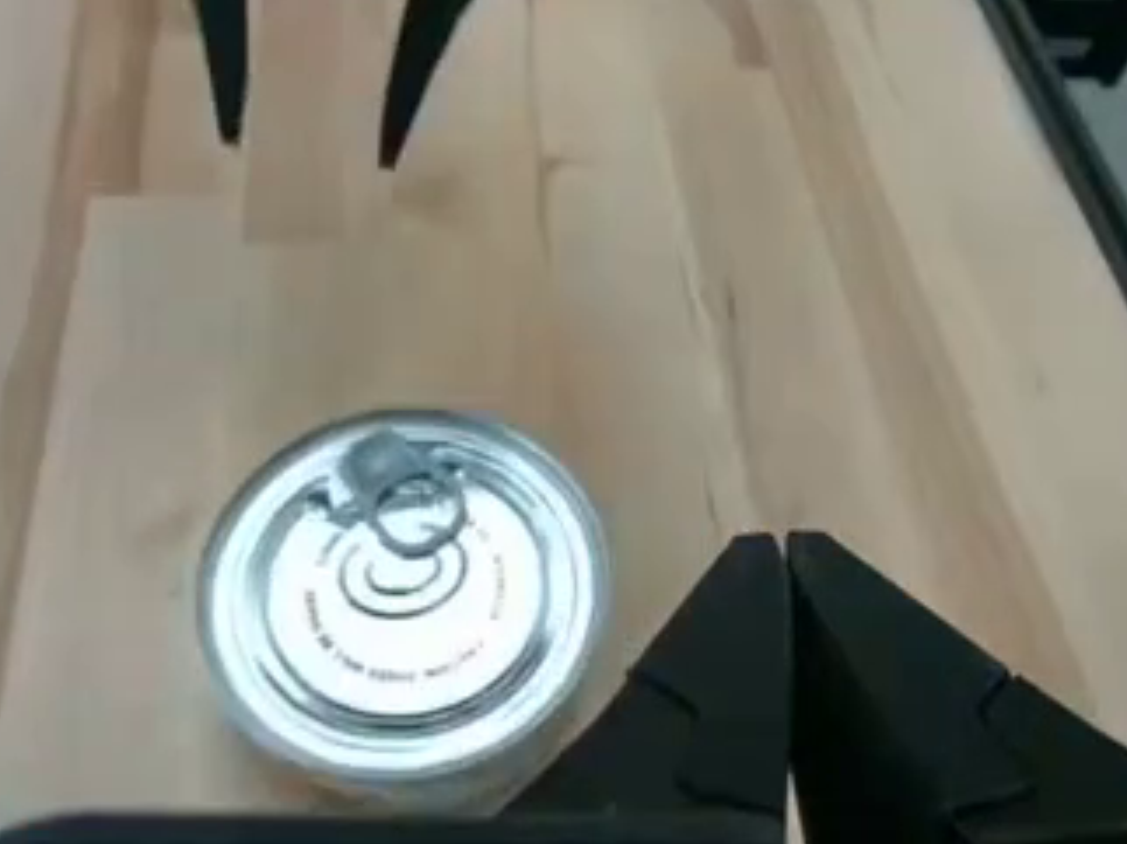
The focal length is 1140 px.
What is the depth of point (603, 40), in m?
0.406
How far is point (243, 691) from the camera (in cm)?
22.1
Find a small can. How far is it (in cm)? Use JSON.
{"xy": [404, 583], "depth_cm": 24.0}
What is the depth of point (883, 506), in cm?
30.8
